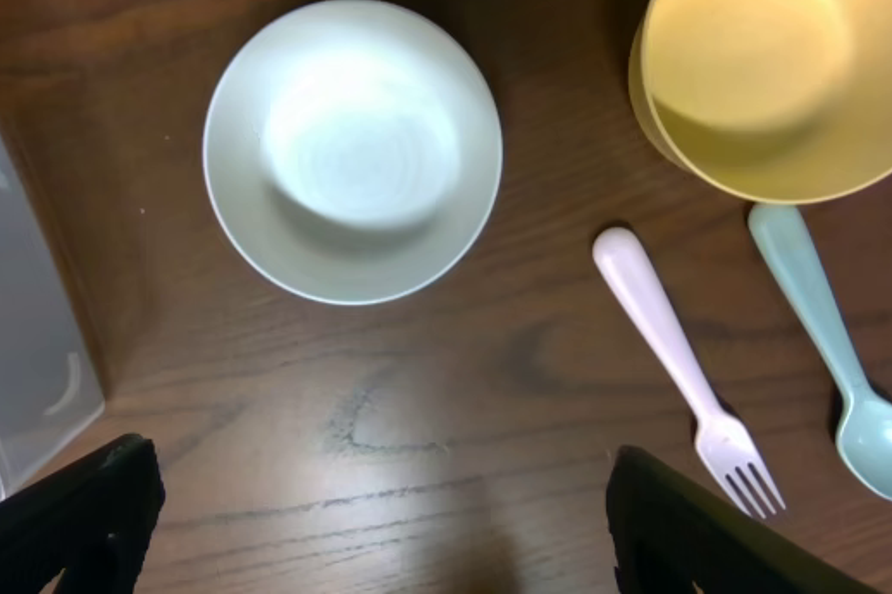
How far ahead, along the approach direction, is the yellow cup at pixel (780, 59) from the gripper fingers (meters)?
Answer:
Roughly 0.196 m.
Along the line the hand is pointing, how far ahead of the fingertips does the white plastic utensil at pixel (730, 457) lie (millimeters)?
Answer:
Something like 144 mm.
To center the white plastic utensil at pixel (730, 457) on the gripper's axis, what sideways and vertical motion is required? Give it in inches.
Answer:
Shift 6.9 in to the right and 4.8 in down.
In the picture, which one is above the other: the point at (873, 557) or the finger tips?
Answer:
The finger tips appear above the point at (873, 557) in the picture.
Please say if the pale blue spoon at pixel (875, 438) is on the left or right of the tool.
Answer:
Right, that's it.
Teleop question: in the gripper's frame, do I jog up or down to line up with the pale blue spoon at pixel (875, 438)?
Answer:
To aim directly at the pale blue spoon at pixel (875, 438), the end effector must shift, in its own frame, down.
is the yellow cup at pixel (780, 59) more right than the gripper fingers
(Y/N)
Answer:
Y
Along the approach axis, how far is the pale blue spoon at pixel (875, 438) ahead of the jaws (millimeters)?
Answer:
Around 143 mm forward.
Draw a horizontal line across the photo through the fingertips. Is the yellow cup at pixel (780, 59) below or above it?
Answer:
In the photo, the yellow cup at pixel (780, 59) is above the fingertips.
